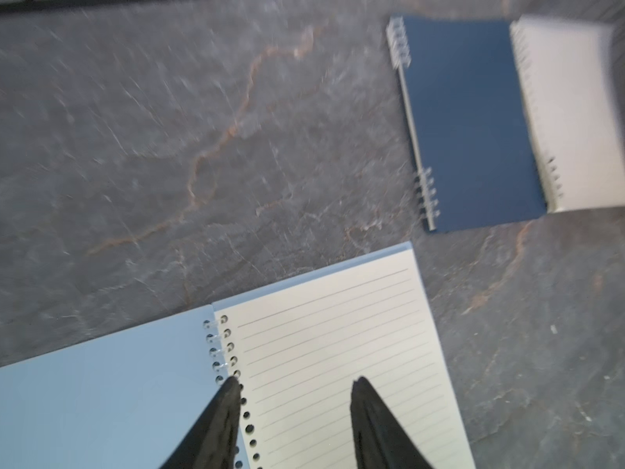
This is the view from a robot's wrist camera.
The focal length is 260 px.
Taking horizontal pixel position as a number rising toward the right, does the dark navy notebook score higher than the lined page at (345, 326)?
yes
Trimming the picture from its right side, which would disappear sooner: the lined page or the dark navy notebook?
the dark navy notebook
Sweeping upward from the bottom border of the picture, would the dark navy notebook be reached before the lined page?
no
